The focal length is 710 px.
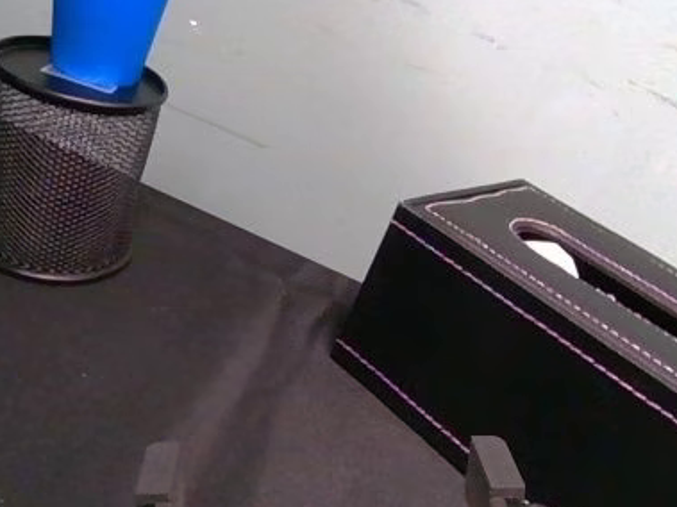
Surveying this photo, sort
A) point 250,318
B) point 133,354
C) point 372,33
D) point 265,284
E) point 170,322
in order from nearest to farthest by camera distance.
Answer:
1. point 133,354
2. point 170,322
3. point 250,318
4. point 265,284
5. point 372,33

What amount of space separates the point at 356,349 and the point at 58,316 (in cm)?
14.8

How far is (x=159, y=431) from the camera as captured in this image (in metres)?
0.28

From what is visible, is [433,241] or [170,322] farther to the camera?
[170,322]

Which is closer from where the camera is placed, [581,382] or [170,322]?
[581,382]

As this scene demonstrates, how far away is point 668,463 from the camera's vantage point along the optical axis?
275mm

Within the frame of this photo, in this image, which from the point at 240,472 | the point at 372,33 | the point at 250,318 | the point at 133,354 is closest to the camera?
the point at 240,472

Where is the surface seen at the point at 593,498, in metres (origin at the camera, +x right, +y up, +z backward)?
(0.103, -0.099, -0.296)

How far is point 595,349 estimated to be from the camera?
284 mm

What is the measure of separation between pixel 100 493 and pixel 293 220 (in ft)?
1.65

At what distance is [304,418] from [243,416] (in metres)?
0.03

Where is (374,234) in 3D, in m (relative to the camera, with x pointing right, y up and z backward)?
(0.035, 0.019, -0.719)

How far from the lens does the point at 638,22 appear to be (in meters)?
0.58

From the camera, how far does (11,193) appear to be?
1.031 feet

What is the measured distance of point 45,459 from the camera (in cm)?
25.2

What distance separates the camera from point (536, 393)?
304mm

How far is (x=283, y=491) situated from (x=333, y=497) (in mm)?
21

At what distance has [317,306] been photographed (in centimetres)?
40.2

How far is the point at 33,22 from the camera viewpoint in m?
0.72

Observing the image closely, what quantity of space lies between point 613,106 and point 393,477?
42.7 centimetres

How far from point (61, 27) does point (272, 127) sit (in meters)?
0.39

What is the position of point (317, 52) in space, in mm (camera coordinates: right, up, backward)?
(-21, 189, -659)

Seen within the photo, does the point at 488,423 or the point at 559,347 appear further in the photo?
the point at 488,423
